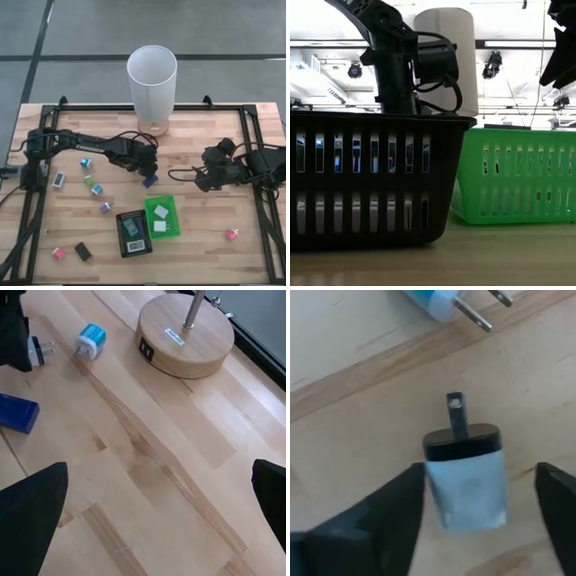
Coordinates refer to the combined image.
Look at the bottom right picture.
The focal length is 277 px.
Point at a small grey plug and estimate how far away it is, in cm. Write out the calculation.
Position in the image: (466, 482)
Opposite edges: (455, 392), (475, 530)
Size in the image = √((475 - 455)² + (530 - 392)²) = 139 px
Real size ≈ 4.9 cm
Distance from the camera = focal length × real size / size in the image = 277 × 4.9 / 139 = 9.8 cm
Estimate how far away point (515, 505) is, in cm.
12.9
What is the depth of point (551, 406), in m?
0.125
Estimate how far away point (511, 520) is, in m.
0.130
